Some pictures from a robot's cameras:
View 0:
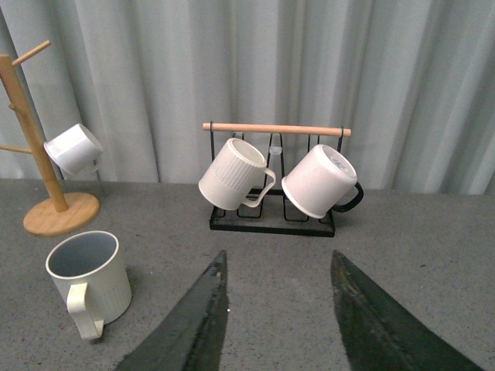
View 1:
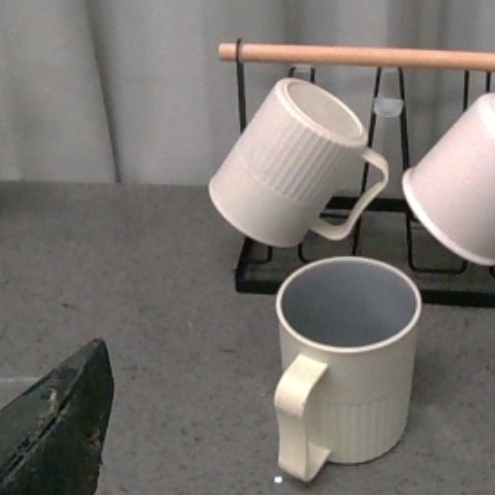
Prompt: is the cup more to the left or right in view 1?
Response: right

